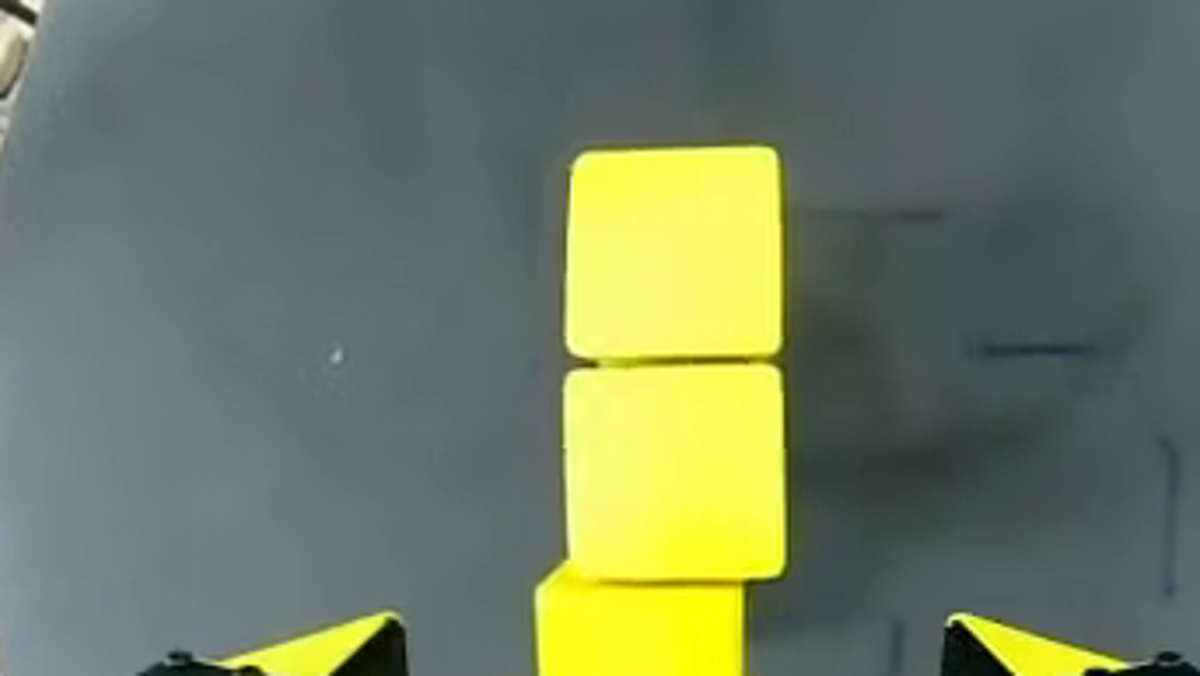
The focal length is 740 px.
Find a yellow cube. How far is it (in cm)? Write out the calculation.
Position in the image: (673, 225)
Endpoints: (568, 253), (781, 253)
Apparent size = 781 - 568 = 213 px
True size: about 3.0 cm
Depth = focal length * true size / apparent size = 740 * 3.0 / 213 = 10.4 cm
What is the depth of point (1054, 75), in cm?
18.7
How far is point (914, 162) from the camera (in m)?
0.189
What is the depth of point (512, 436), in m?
0.194
